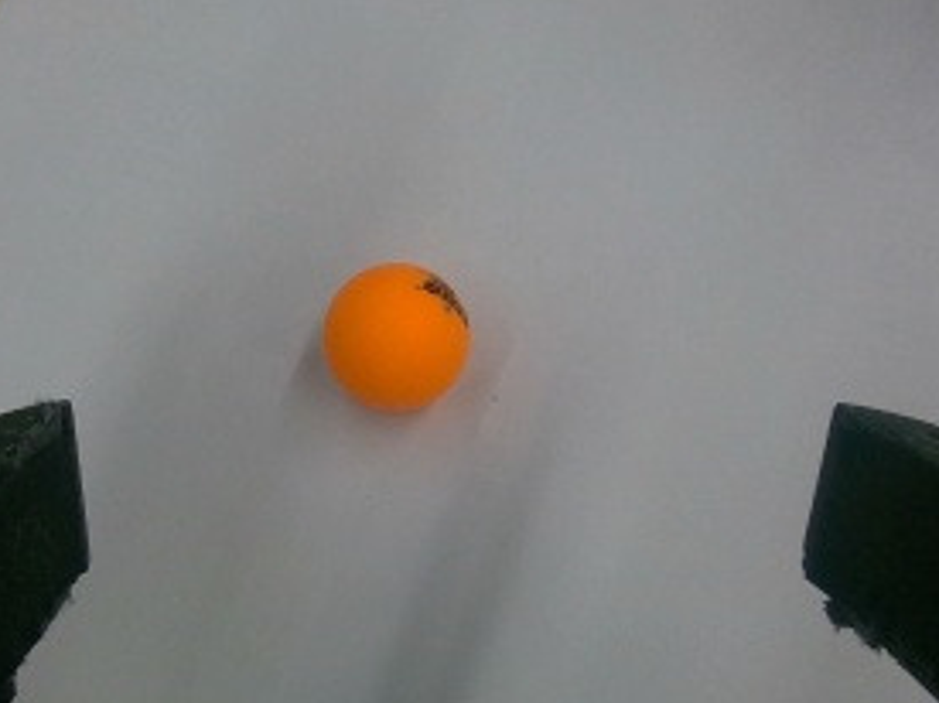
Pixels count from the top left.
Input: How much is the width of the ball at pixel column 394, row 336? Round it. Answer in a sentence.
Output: Measured across, the ball at pixel column 394, row 336 comes to 4 cm.
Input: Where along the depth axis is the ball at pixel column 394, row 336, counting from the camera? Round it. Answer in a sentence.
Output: From the viewpoint of this photo, the ball at pixel column 394, row 336 is 19 cm away.
